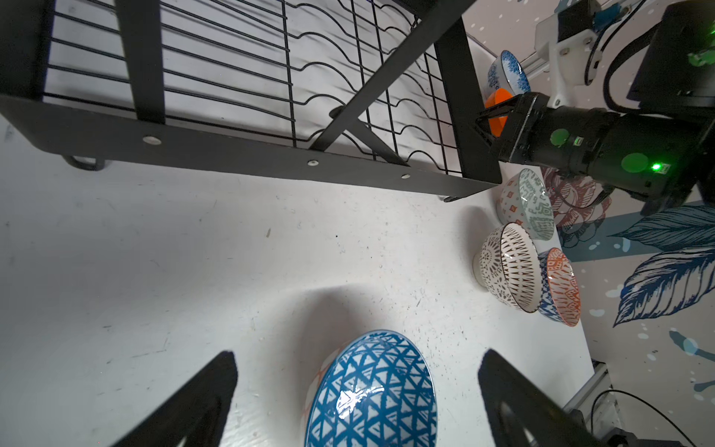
**Along the gripper frame's vertical axis, how far is the blue triangle-patterned bowl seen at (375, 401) from where the gripper points? Use meters. Format: JSON Positive means up.**
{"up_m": -0.145}

**how much to nudge the hand left or right for the blue triangle-patterned bowl
Use meters. Format: JSON Positive means right.**
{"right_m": 0.017}

**How far apart are the fingertips and the black dish rack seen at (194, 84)? Use meters. Format: JSON**
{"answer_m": 0.232}

**What is the distance between the camera and the blue triangle-patterned bowl? Use meters. Format: JSON**
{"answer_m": 0.219}

